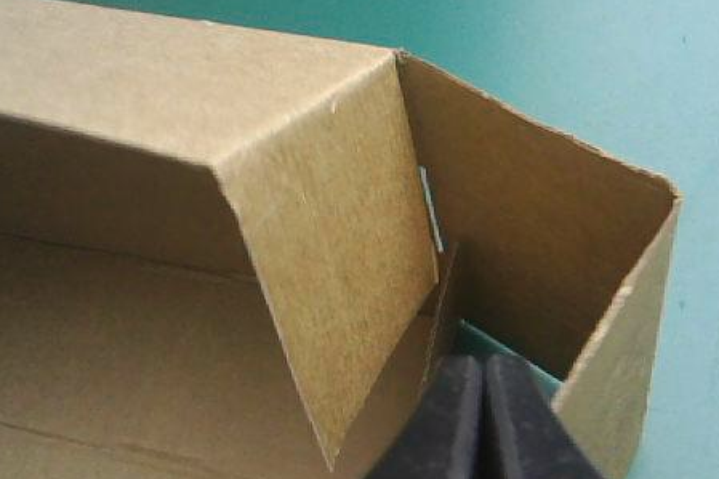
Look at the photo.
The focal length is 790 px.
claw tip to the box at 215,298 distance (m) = 0.292
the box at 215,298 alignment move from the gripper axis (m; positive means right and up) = (-0.127, -0.106)
